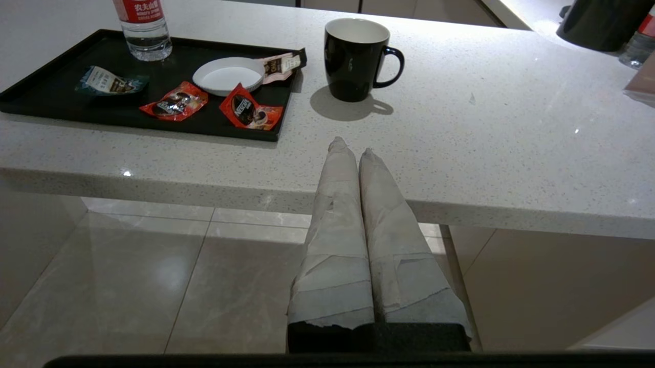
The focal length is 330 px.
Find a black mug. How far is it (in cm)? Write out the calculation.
Position in the image: (355, 62)
Edges: (362, 19), (365, 98)
Span in the image = √((365 - 362)² + (98 - 19)²) = 79 px
Real span ≈ 10.9 cm
Distance from the camera = focal length × real span / span in the image = 330 × 10.9 / 79 = 45.5 cm
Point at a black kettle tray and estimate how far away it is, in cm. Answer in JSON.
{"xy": [66, 105], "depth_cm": 41.5}
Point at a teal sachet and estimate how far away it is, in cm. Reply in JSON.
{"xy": [109, 82], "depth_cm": 43.9}
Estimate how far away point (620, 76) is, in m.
0.651
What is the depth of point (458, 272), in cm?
121.6
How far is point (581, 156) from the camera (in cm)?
45.2
